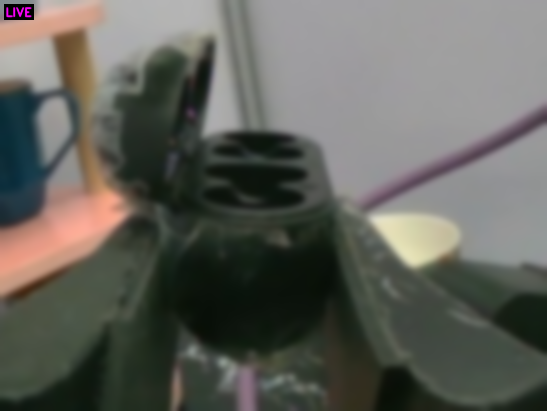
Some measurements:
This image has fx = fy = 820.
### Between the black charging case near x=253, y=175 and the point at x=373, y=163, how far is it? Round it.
It's about 90cm.

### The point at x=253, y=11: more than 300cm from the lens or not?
no

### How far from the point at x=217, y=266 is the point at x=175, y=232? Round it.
Estimated: 1cm.

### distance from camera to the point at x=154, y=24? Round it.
98cm.

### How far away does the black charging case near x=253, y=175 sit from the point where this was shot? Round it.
It's about 13cm away.

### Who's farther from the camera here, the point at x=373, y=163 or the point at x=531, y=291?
The point at x=373, y=163 sits farther back.

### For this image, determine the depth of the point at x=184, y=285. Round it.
The point at x=184, y=285 sits about 12cm away.

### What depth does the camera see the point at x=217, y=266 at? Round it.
It's roughly 11cm from the lens.

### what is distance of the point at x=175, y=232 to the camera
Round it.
About 12cm.

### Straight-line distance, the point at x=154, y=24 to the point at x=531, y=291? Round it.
81cm or so.

